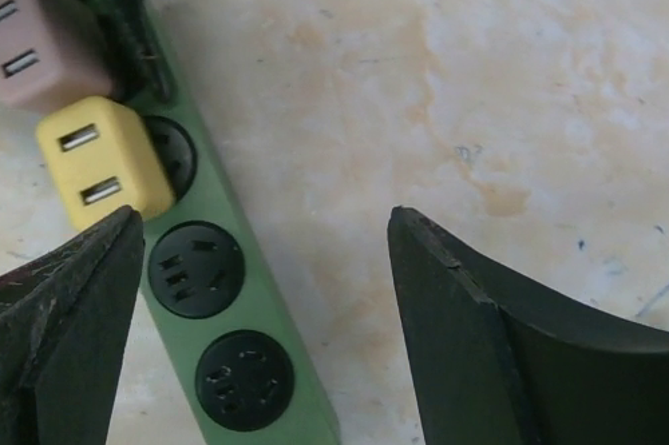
### If a bug swapped left and right in a detector, which object would it wrongly call the right one, the yellow plug at (106, 170) or the green power strip at (228, 330)?
the yellow plug

### Splitting the picture with one vertical line so the green power strip at (228, 330) and the yellow plug at (106, 170) land on different sides, which side gets the green power strip at (228, 330): left or right?
right

